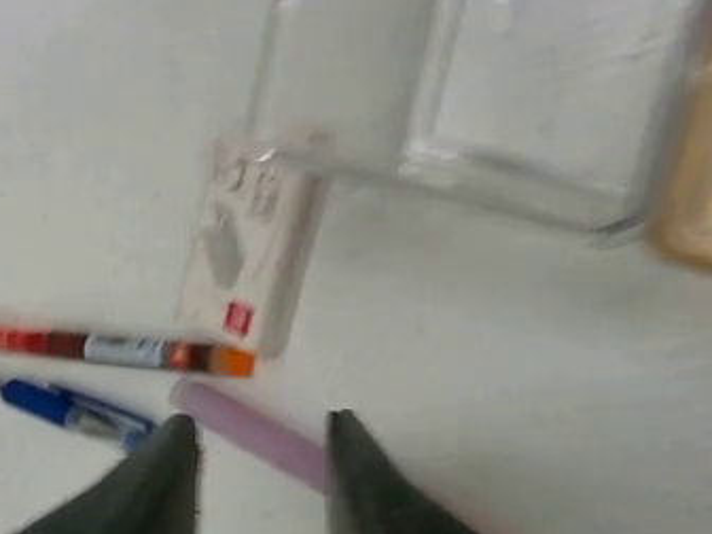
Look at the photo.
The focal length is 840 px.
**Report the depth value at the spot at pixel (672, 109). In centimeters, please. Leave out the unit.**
20.0

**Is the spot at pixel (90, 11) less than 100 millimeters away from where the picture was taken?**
nope

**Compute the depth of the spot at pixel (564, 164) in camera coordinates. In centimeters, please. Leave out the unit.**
21.0

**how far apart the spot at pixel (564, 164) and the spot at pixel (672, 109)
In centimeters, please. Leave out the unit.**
2.7

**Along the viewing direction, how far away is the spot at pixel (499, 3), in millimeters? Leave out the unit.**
214

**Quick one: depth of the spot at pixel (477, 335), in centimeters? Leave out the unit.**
22.1

